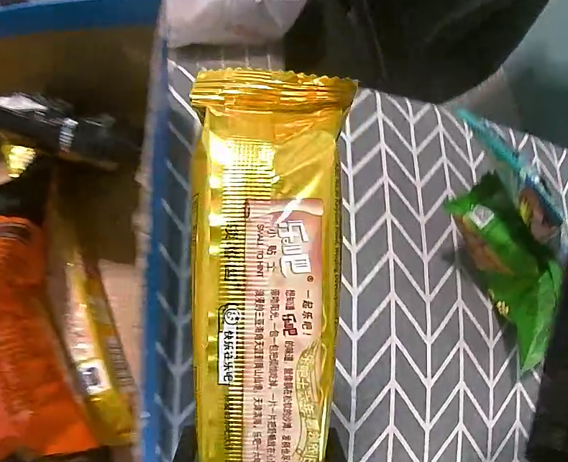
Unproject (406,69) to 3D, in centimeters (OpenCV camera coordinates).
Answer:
(14.0, -19.1, 47.3)

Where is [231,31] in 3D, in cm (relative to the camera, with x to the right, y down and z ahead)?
(-5.1, -21.7, 43.9)

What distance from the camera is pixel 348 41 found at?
58.8cm

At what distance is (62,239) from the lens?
0.213 meters

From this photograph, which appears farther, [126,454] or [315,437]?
[126,454]

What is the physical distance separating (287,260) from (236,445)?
0.129 ft

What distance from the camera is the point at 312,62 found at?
0.558 meters

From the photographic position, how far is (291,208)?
91 millimetres

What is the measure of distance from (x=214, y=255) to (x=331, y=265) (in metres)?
0.024

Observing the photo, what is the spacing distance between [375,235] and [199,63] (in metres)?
0.305

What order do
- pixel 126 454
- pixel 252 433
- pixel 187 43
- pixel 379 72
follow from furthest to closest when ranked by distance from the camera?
pixel 379 72
pixel 187 43
pixel 126 454
pixel 252 433

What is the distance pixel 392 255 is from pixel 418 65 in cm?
28.9

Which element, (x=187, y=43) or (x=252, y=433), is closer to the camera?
(x=252, y=433)

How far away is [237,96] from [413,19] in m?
0.444

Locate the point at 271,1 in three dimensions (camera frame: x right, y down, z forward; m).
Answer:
(-0.010, -0.257, 0.441)

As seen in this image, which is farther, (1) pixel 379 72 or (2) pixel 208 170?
(1) pixel 379 72

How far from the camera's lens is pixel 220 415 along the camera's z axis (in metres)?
0.082

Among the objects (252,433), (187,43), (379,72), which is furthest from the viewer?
(379,72)

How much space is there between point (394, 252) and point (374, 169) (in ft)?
0.179

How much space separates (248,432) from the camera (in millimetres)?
82

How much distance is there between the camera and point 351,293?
9.70 inches

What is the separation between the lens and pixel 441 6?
38.9 centimetres

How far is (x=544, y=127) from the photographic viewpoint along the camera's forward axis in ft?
2.197
